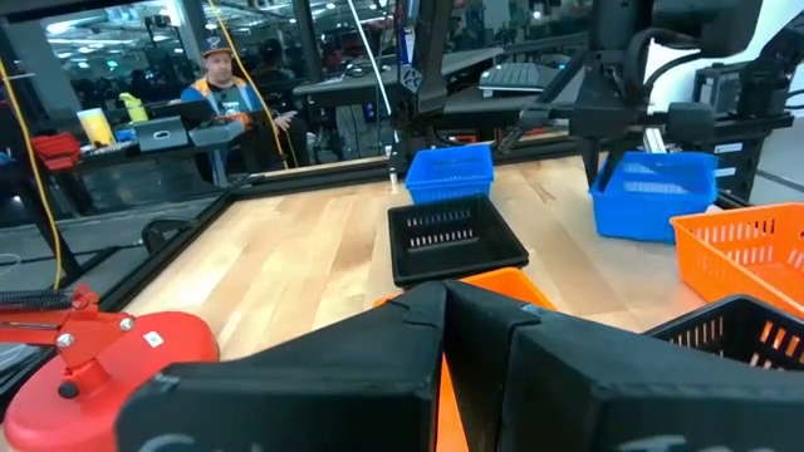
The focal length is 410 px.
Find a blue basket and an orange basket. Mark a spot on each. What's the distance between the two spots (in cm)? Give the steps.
Blue basket: pixel (662, 183), depth ≈ 47.5 cm
Orange basket: pixel (741, 244), depth ≈ 38.3 cm
Gap in the image plane ≈ 7.0 cm
Depth gap = 47.5 - 38.3 = 9.2 cm
Straight-line distance = sqrt(gap in the image plane^2 + depth gap^2) = sqrt(7.0^2 + 9.2^2) = 11.6 cm
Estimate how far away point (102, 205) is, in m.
3.579
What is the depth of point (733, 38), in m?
0.331
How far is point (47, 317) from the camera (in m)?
0.302
